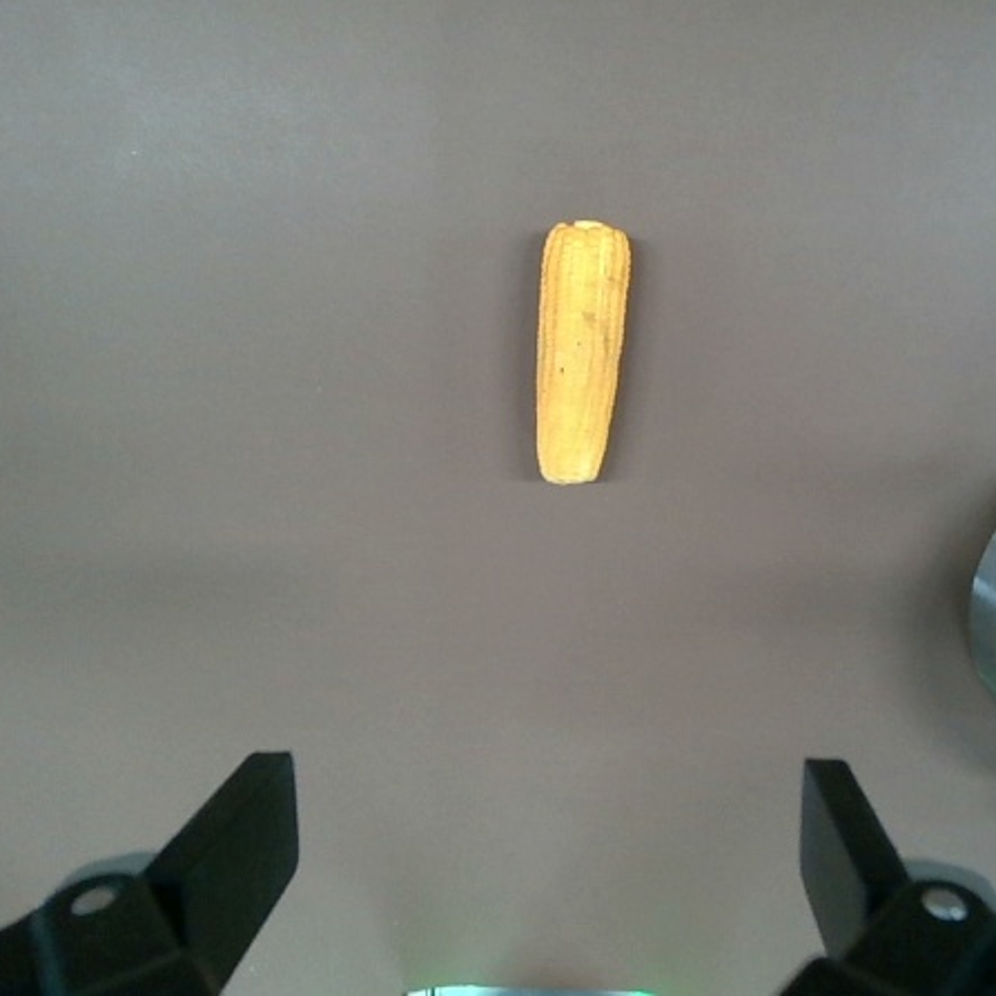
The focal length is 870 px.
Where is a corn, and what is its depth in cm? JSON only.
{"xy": [587, 250], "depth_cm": 49.0}
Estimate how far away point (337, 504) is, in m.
0.569
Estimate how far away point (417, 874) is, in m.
0.640
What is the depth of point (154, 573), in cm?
57.8
